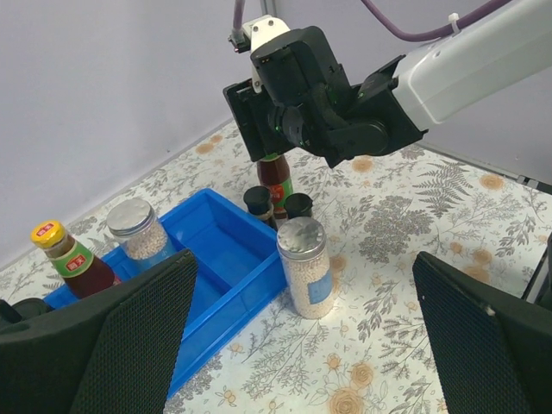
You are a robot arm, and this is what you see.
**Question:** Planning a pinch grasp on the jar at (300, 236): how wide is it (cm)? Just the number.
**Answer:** 5

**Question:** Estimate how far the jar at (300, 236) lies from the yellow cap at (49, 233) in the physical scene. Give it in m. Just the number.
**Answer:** 0.28

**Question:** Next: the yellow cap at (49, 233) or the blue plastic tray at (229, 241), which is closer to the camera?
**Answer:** yellow cap

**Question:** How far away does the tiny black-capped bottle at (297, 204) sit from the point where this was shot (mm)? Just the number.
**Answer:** 532

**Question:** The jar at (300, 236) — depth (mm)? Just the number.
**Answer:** 430

